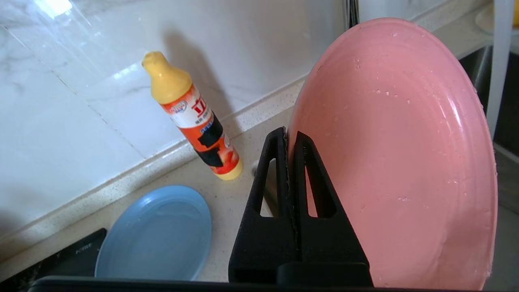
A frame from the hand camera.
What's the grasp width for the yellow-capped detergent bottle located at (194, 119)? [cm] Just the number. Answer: 5.7
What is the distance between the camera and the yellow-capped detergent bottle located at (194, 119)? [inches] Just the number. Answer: 15.8
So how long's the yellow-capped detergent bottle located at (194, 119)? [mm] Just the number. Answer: 245
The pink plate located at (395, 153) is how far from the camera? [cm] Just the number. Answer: 19.7
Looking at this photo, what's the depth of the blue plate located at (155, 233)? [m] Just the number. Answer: 0.459
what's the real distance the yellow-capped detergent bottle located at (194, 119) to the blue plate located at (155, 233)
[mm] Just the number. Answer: 215
